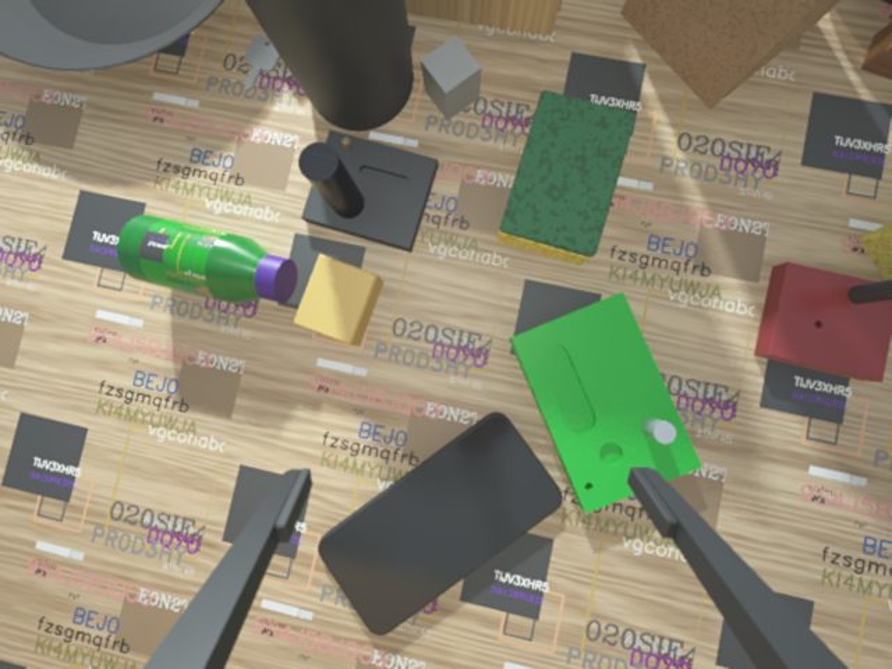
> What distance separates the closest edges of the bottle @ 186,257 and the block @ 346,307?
1.3 cm
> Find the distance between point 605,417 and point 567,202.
14.1 cm
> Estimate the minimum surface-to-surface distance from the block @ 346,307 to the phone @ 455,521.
9.1 cm
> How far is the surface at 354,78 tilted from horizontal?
89 degrees
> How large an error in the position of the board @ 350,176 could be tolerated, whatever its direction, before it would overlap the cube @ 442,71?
3.4 cm
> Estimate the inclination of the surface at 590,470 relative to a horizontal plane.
0 degrees
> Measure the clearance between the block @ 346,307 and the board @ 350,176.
2.3 cm
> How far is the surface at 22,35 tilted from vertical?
59 degrees
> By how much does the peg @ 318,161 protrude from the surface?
5.7 cm
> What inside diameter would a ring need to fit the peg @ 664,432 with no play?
1.3 cm
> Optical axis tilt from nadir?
4 degrees
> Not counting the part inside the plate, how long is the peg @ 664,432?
1.5 cm
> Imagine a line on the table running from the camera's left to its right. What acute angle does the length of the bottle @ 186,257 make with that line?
14 degrees
